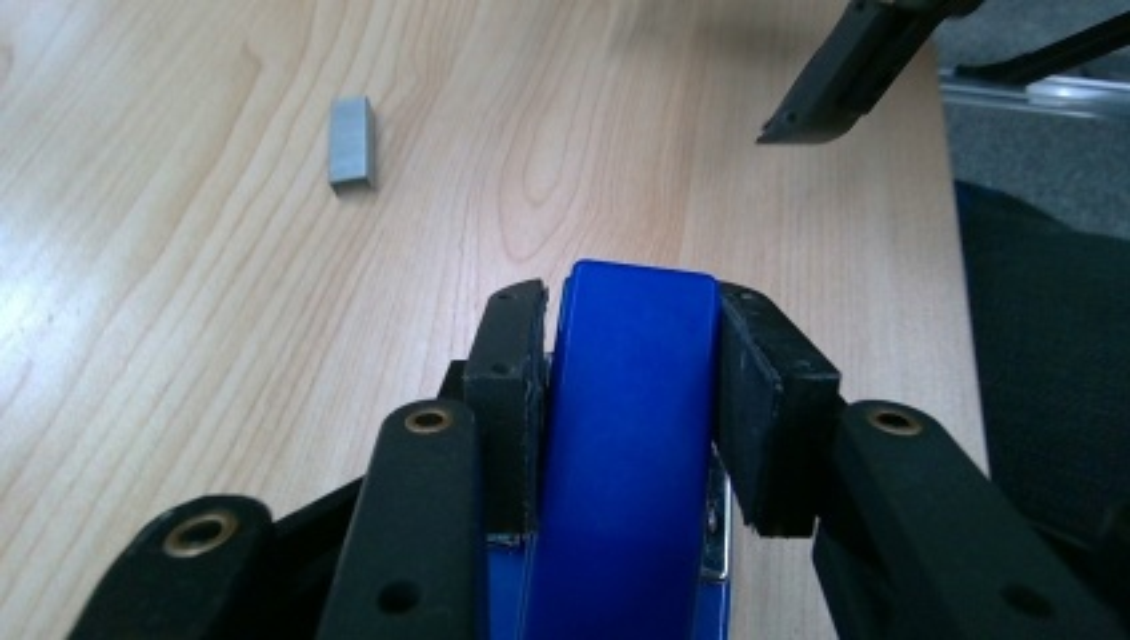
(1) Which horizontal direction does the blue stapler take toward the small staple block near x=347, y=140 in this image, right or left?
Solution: Left.
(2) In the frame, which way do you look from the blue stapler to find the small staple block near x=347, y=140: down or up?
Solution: Up.
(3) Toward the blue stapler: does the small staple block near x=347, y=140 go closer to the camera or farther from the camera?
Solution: Closer.
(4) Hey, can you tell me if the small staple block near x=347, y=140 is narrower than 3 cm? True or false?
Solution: True.
